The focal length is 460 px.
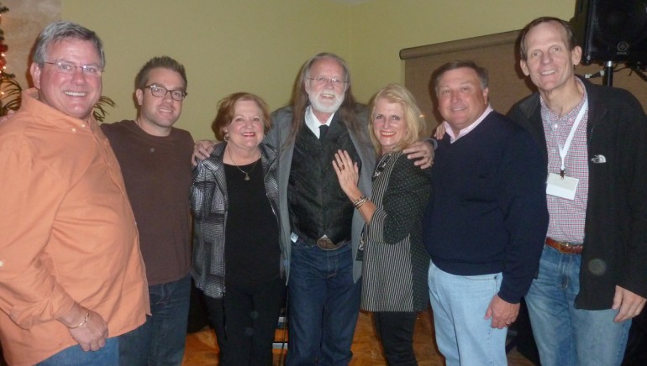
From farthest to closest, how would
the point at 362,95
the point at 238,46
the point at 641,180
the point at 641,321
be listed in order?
1. the point at 362,95
2. the point at 238,46
3. the point at 641,321
4. the point at 641,180

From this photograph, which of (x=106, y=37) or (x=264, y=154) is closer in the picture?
(x=264, y=154)

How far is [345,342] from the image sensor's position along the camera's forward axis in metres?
2.15

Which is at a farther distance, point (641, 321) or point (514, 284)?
point (641, 321)

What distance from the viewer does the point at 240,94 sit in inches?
81.7

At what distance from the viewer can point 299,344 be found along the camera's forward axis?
212 cm

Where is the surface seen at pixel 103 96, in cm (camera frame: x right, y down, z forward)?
(-165, -65, 346)

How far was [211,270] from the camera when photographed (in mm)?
1983

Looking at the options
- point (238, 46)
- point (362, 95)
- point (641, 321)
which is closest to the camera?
point (641, 321)

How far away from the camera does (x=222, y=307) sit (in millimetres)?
2020

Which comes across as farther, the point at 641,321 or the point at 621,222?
the point at 641,321

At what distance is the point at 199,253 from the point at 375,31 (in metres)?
3.59

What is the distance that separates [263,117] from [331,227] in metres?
0.58

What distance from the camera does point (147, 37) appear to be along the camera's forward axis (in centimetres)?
367

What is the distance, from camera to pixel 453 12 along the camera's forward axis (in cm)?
402

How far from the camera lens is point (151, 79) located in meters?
1.89

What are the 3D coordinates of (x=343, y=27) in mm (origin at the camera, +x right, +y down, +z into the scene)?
(217, -1713, 5070)

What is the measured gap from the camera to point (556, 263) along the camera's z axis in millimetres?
1697

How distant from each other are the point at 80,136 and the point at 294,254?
1.04 metres

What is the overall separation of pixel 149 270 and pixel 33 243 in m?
0.66

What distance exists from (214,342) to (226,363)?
132 centimetres

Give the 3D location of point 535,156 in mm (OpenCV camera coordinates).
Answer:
(729, -91, 1586)

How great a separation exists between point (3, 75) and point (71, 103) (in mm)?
1994
